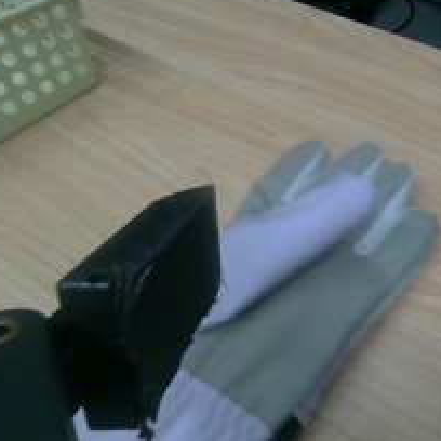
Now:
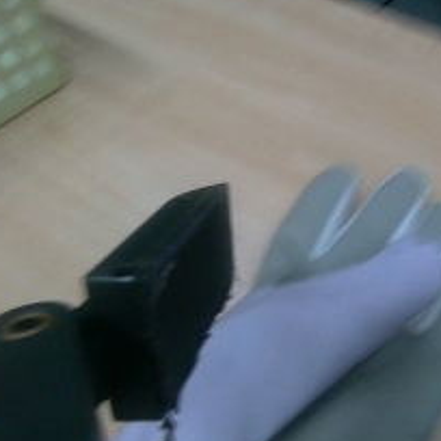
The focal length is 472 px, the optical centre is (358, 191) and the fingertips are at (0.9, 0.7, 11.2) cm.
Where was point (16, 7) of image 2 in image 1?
[63, 21]
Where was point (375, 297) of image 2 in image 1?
[316, 213]
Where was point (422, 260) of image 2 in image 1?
[357, 191]
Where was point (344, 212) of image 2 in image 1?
[312, 171]
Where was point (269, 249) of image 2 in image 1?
[249, 194]
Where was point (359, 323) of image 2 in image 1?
[303, 232]
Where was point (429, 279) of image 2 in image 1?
[361, 204]
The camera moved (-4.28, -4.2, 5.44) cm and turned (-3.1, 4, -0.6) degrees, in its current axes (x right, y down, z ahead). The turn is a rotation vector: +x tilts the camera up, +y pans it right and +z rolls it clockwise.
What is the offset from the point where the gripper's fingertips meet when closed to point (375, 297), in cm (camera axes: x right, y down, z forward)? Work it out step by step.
In image 1: (316, 213)
Lens distortion: small
Corrected for the turn = (316, 213) rotated by (3.1, -4, 0.6) degrees = (282, 187)
Shift in y = 187 - 297 = -110 px
Pixels from centre = 187 - 191 = -4 px
Depth = (focal length × move down - pixels from centre × move ahead) / shift = (472 × (-4.2) - (-4) × 5.44) / (-110) = (-1982.4 - (-21.76)) / (-110) = -1960.64 / (-110) = 17.8 cm
Right of the camera = (x - centre x) × depth / focal length = (375 - 358) × 17.8 / 472 = 0.6 cm
Down from the camera = (y - centre y) × depth / focal length = (297 - 191) × 17.8 / 472 = 4.0 cm
From the fingertips = (right, down, depth) - fingertips = (0.6, 4.0, 17.8) - (0.9, 0.7, 11.2) = (-0.3, 3.3, 6.6) cm
Would closing now pinch that exact spot? no
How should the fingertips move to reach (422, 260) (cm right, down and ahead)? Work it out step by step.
In image 1: (357, 191)
Lens distortion: small
Corrected for the turn = (357, 191) rotated by (3.1, -4, 0.6) degrees = (324, 165)
Shift in x = 324 - 422 = -98 px
Pixels from centre = 324 - 358 = -34 px
Depth = (focal length × move right - pixels from centre × move ahead) / shift = (472 × (-4.28) - (-34) × 5.44) / (-98) = (-2020.16 - (-184.96)) / (-98) = -1835.2 / (-98) = 18.7 cm
Right of the camera = (x - centre x) × depth / focal length = (422 - 358) × 18.7 / 472 = 2.5 cm
Down from the camera = (y - centre y) × depth / focal length = (260 - 191) × 18.7 / 472 = 2.7 cm
From the fingertips = (right, down, depth) - fingertips = (2.5, 2.7, 18.7) - (0.9, 0.7, 11.2) = (1.6, 2.0, 7.5) cm
Would closing now pinch that exact spot? no
